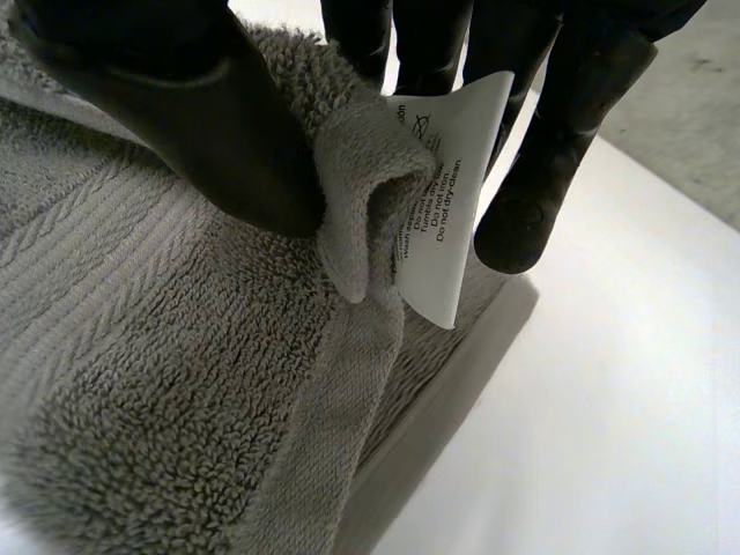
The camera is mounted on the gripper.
Of the point at (639, 179) and the point at (682, 253), the lower depth value goes to the point at (682, 253).
The camera sees the point at (698, 88) at a depth of 45.7 cm.
The depth at the point at (709, 250) is 43.2 cm.
The distance from the camera to the point at (724, 127) comes out to 46.0 cm.
Taking depth into account, the point at (639, 179) and the point at (724, 127) are 9.0 cm apart.
Along the camera's viewing axis, the point at (637, 191) is 46.2 cm out.
